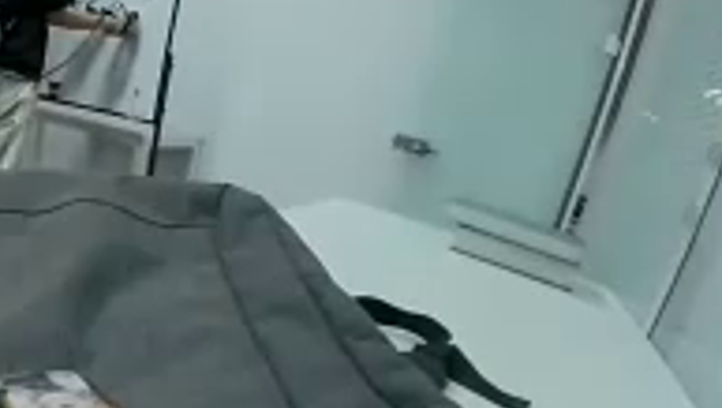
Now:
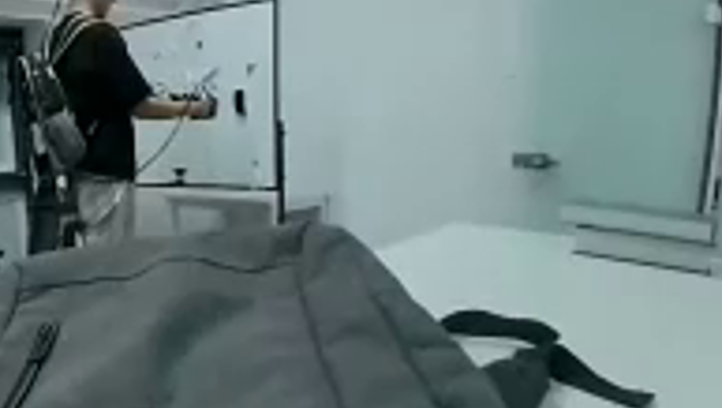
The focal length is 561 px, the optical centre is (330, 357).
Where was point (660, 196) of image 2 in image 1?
[529, 206]
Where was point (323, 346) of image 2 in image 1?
[252, 320]
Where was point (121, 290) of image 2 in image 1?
[28, 226]
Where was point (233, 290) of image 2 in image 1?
[149, 245]
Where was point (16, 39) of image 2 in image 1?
out of view
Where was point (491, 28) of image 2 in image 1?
[402, 9]
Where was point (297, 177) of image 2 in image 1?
[176, 114]
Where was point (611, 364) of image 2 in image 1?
[494, 369]
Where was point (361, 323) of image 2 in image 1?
[290, 303]
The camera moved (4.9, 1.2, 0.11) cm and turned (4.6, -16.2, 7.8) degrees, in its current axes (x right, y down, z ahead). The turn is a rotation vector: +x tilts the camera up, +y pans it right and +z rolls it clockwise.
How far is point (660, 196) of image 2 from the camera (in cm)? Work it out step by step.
In image 1: (529, 206)
Lens distortion: too large to triangulate
Depth: about 235.3 cm
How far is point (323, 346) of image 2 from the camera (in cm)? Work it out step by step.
In image 1: (252, 320)
Lens distortion: small
With the camera's turn undone = (252, 320) rotated by (-4.6, 16.2, -7.8) degrees = (410, 365)
Parallax in x = 410 - 323 = 87 px
Pixels from centre = 410 - 330 = 80 px
Depth = (focal length * move right - pixels from centre * move ahead) / parallax = (561 * 4.9 - 80 * 0.11) / 87 = (2748.9 - 8.8) / 87 = 2740.1 / 87 = 31.5 cm
